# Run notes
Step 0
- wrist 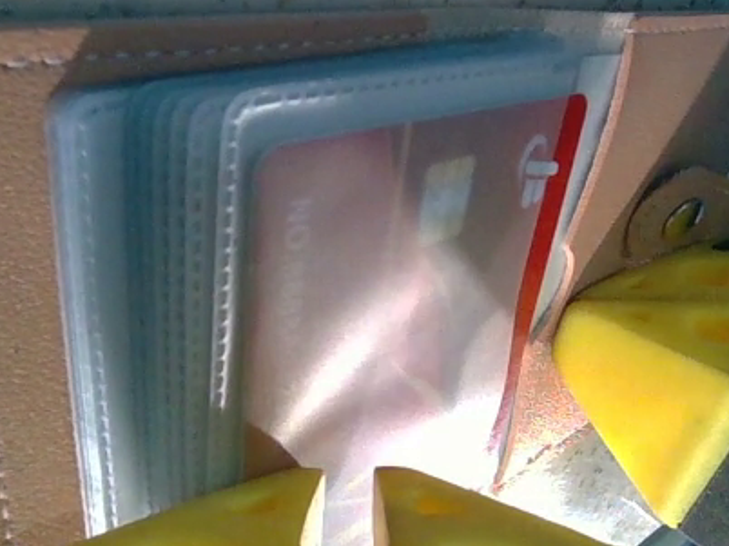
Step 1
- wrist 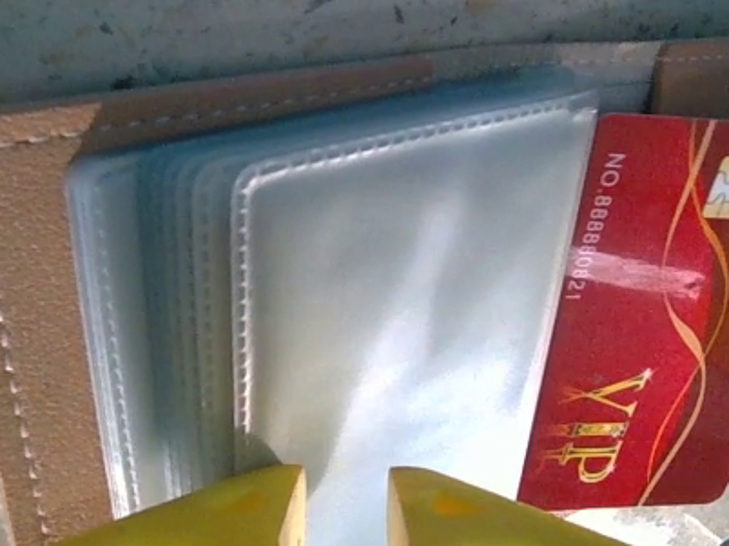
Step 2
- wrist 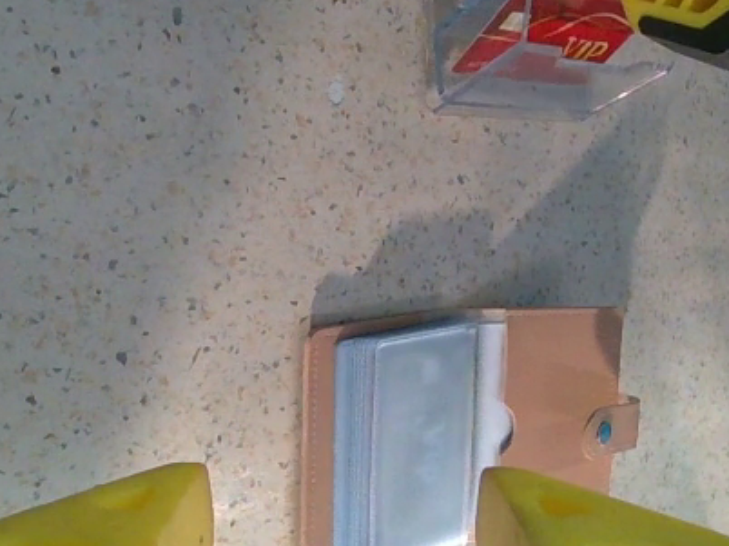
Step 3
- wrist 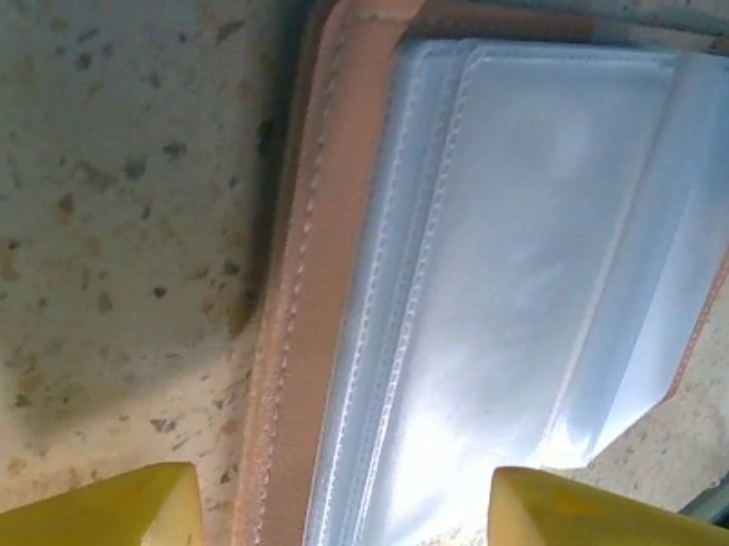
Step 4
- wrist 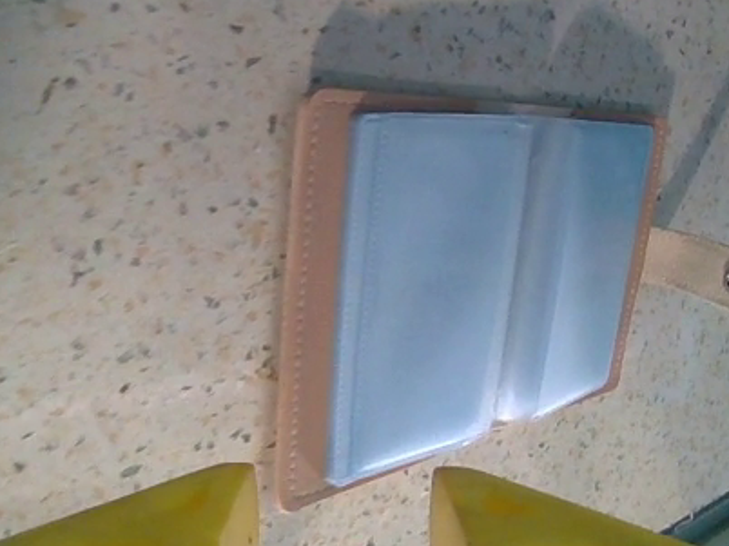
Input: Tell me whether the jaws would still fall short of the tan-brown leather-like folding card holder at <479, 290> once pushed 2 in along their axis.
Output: yes
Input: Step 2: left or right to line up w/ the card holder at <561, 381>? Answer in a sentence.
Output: I'm going with right.
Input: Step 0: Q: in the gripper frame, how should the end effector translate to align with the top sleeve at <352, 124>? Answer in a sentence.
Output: Shift 0.0 in to the right and 2.0 in up.
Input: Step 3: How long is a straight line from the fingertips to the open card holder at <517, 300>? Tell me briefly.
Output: 1.8 in in a straight line.
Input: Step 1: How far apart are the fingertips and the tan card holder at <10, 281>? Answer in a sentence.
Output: It measures 2.0 in.
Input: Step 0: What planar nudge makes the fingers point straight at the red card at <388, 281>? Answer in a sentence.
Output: It needs 0.2 in to the right and 1.2 in up.
